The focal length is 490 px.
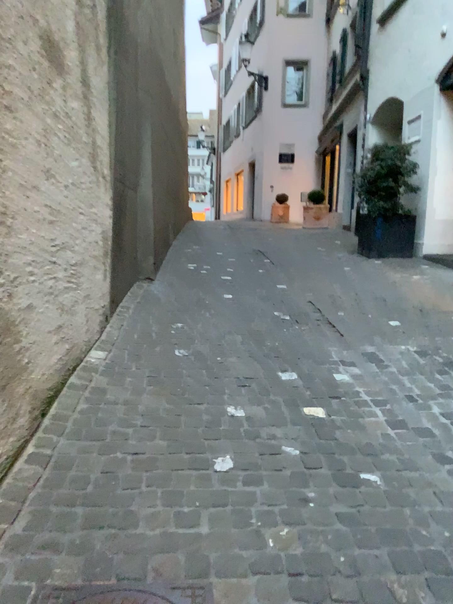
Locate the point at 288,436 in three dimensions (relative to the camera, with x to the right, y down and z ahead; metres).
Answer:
(0.29, 0.65, 2.29)

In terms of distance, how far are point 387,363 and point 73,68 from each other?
2600 mm

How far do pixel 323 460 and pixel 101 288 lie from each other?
1981mm

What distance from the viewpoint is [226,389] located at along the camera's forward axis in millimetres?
2713

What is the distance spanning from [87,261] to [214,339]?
1.02m

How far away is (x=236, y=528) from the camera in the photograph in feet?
5.54

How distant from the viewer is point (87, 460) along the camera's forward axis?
2.01 m

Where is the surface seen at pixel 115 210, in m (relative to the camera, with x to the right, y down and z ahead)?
(-0.89, -0.69, 4.01)

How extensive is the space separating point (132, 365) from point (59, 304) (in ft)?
2.17

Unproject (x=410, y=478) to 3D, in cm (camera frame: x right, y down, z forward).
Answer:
(75, 75, 201)

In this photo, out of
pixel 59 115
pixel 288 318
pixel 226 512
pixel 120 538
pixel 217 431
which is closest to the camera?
pixel 120 538

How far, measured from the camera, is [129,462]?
2020mm

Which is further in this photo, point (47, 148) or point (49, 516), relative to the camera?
point (47, 148)

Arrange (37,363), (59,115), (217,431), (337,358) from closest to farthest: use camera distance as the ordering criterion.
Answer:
(37,363) → (217,431) → (59,115) → (337,358)

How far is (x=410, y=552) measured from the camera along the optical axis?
1.62 m

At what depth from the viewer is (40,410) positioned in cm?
221

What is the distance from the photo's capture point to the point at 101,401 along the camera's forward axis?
249 centimetres

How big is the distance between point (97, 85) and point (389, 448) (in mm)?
2829

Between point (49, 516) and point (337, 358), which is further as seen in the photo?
point (337, 358)

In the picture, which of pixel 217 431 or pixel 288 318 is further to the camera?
pixel 288 318

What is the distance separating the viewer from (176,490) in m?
1.86

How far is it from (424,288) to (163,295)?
2631 millimetres

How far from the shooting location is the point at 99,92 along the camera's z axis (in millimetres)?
3336
